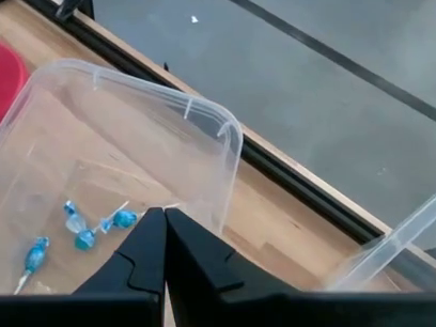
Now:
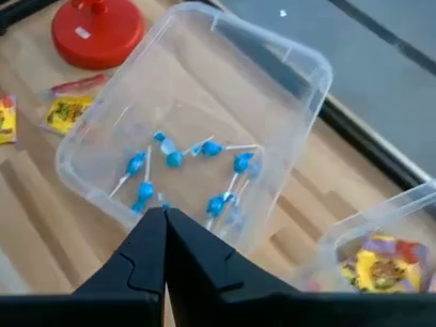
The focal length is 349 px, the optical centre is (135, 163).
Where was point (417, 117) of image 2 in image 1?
[332, 105]
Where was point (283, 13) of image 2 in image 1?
[195, 19]
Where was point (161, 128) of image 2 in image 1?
[66, 199]
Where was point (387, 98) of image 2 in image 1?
[303, 92]
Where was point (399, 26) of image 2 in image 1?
[301, 21]
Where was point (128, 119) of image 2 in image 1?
[22, 196]
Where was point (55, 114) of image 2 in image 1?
out of view
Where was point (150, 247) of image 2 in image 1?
on the gripper
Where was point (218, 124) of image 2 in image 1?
[130, 184]
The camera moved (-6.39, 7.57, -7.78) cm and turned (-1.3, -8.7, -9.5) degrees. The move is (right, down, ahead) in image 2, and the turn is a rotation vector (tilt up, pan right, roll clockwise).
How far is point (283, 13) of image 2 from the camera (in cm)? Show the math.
Same point in image 1: (195, 19)
Lens distortion: small
With the camera's turn undone = (195, 19) rotated by (1.3, 8.7, 9.5) degrees = (277, 20)
Shift in y = 20 - 13 = 7 px, too small to triangulate
Estimated depth ≈ 176.4 cm
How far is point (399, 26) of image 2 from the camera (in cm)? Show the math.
Same point in image 1: (301, 21)
Lens distortion: small
With the camera's turn undone = (301, 21) rotated by (1.3, 8.7, 9.5) degrees = (399, 35)
Shift in y = 35 - 26 = 9 px, too small to triangulate
Estimated depth ≈ 171.6 cm
